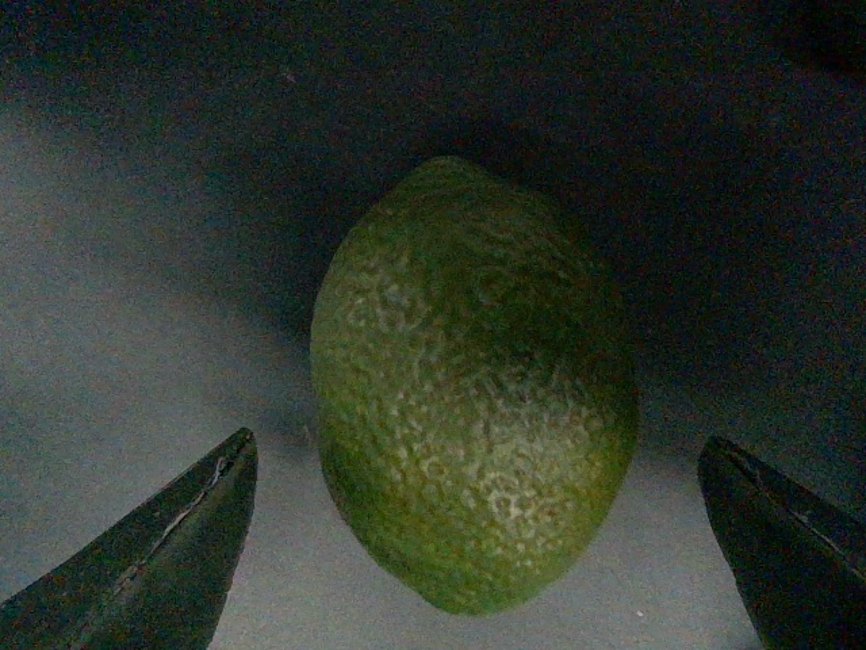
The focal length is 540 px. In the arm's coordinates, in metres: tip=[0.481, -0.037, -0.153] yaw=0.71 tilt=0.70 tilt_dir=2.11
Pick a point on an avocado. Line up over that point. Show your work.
Avocado: pixel (474, 392)
Where the gripper would land: (475, 452)
Error right in the image ≈ -0.006 m
Error up in the image ≈ 0.010 m
Image right, in the arm's axes = (cos(yaw), sin(yaw)) = (cos(0.71), sin(0.71)) = (0.758, 0.652)
Image up, in the arm's axes = (-sin(yaw), cos(yaw)) = (-0.652, 0.758)
Move = error right × image right + error up × image up = -0.006 × (0.758, 0.652) + 0.010 × (-0.652, 0.758) = (-0.011, 0.004) m
Goal = tip + move = (0.481, -0.037) + (-0.011, 0.004) = (0.470, -0.033) m
Distance to move = √((-0.011)² + 0.004²) = 0.012 m
Already lined up (within 0.02 m)? 0.012 < 0.02, so yes
